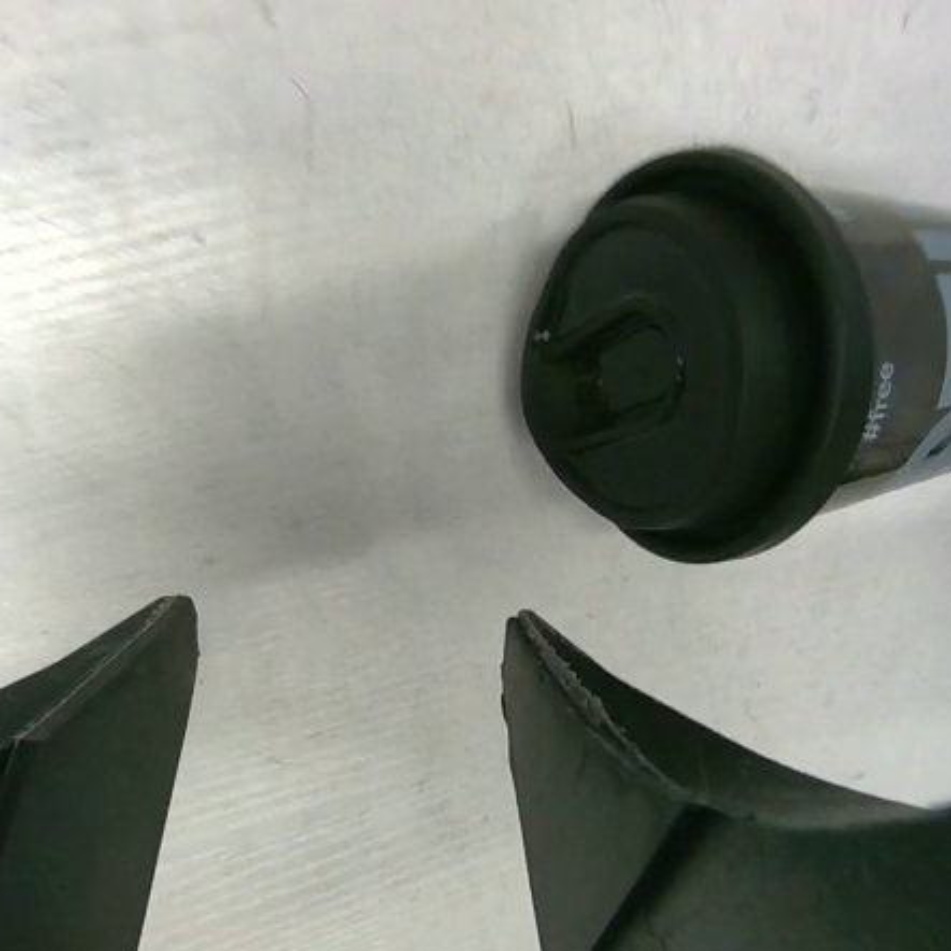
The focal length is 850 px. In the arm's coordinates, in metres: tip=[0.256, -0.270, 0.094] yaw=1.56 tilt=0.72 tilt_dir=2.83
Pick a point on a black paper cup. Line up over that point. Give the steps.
Black paper cup: at (762, 353)
Where the gripper would land: (284, 529)
Gap right in the image: about 0.080 m
Gap up in the image: about 0.047 m
Image right, in the arm's axes = (cos(yaw), sin(yaw)) = (cos(1.56), sin(1.56)) = (0.011, 1.000)
Image up, in the arm's axes = (-sin(yaw), cos(yaw)) = (-1.000, 0.011)
Move = gap right * image right + gap up * image up = 0.080 * (0.011, 1.000) + 0.047 * (-1.000, 0.011) = (-0.046, 0.081) m
Target = tip + move = (0.256, -0.270) + (-0.046, 0.081) = (0.210, -0.189) m
Length of the move = sqrt((-0.046)^2 + 0.081^2) = 0.093 m
Lined up before the move (within 0.02 m)? 0.093 >= 0.02, so no
